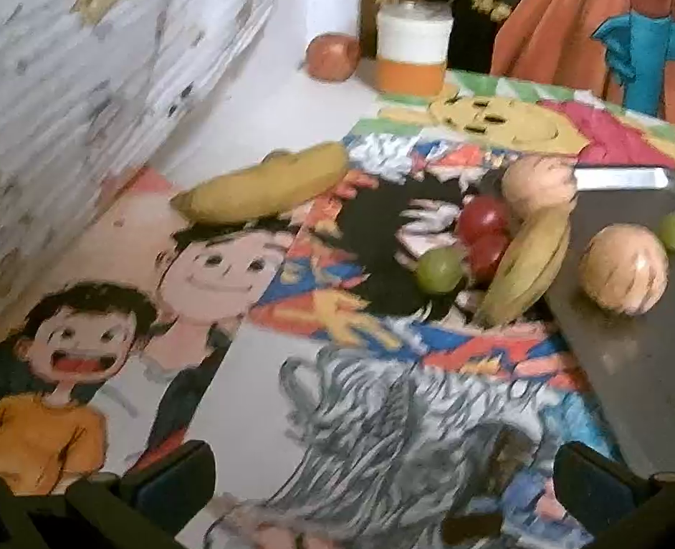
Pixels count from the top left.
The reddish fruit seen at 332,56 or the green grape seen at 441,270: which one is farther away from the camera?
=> reddish fruit
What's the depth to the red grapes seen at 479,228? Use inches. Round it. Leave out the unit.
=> 13
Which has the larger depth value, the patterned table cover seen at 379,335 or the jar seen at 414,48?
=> jar
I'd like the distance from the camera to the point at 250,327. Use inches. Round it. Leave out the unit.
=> 10
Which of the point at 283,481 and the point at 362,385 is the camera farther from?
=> point at 362,385
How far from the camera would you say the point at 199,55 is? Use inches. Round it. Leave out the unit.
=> 15
